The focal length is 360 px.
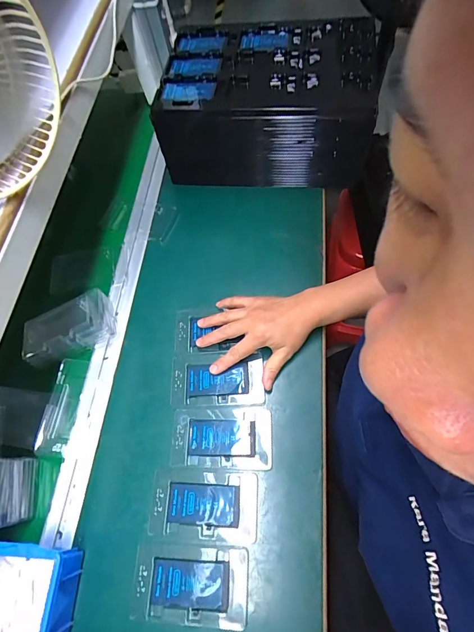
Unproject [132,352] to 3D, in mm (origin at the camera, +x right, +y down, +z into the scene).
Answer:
(-157, 54, 537)

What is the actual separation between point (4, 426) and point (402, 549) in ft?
1.65

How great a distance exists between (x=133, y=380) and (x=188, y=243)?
24.9cm

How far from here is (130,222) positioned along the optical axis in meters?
0.65

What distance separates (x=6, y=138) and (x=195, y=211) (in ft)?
1.00

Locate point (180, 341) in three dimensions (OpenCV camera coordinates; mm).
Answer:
(-83, 38, 528)

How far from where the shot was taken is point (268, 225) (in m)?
0.63

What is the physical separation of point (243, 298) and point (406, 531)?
0.34m

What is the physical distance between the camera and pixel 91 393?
521mm

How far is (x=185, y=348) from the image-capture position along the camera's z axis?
523 millimetres

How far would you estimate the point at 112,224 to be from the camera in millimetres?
642

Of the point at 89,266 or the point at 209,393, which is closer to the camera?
the point at 209,393

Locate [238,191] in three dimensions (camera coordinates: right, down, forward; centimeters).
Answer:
(0.4, -22.9, 65.8)

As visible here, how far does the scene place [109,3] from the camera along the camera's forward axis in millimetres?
578

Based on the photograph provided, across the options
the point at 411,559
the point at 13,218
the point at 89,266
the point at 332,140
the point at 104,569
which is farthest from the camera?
the point at 89,266

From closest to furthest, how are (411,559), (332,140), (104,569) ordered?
(411,559) < (104,569) < (332,140)

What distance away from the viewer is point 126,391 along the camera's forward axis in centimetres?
51.2

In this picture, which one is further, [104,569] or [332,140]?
[332,140]

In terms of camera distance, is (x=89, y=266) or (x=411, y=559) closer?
(x=411, y=559)

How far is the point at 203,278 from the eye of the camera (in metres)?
0.59

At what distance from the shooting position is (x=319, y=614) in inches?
15.01

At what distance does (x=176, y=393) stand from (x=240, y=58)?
0.55m

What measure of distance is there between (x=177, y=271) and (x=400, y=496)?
1.474 feet
